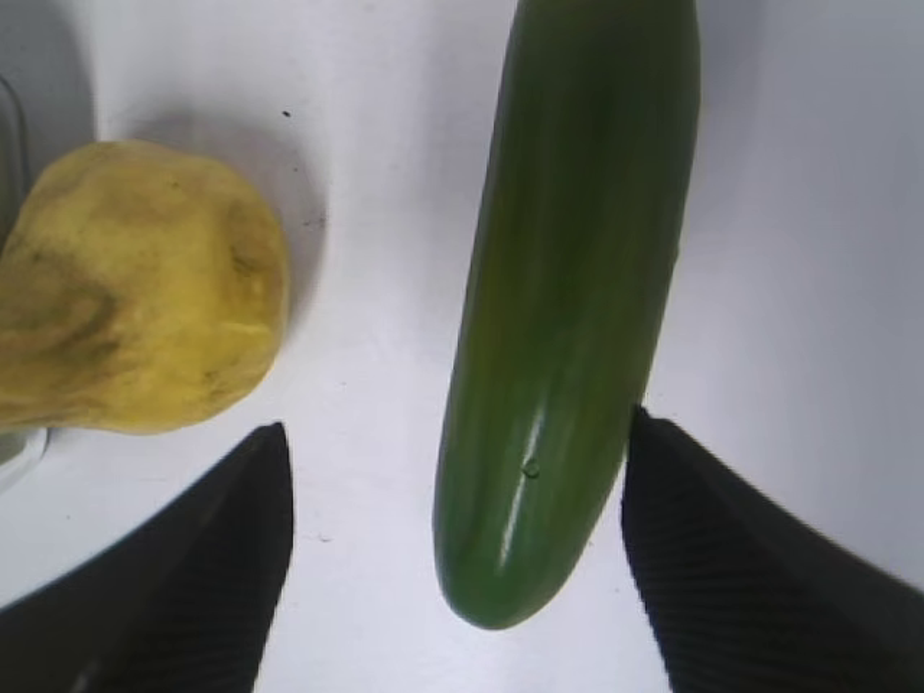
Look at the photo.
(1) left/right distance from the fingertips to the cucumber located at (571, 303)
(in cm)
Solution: It's 2.6 centimetres to the right.
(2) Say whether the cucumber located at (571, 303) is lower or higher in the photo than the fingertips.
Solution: The cucumber located at (571, 303) is higher in the photo.
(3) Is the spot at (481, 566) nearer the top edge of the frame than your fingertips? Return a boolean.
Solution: False.
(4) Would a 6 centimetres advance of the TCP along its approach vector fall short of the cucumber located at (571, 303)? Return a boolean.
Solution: False
